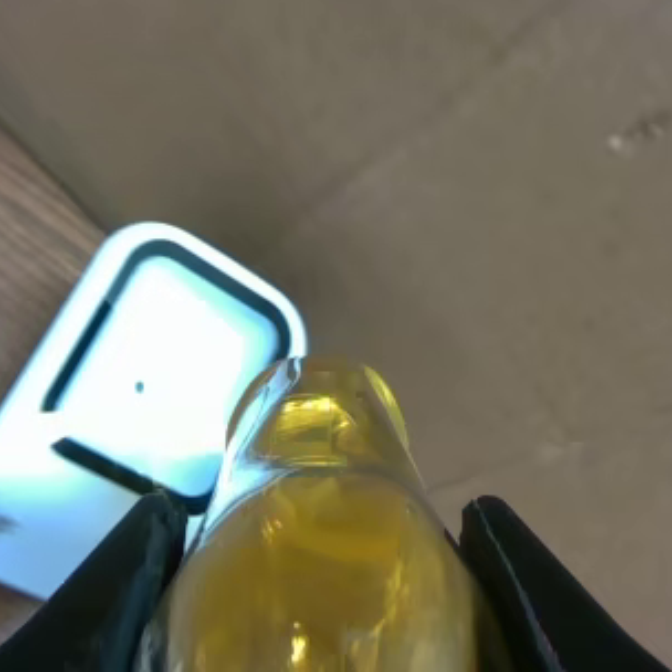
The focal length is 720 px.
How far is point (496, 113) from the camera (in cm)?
23.0
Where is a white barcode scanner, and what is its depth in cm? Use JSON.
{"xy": [173, 326], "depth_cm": 25.5}
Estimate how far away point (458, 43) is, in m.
0.22
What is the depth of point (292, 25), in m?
0.25
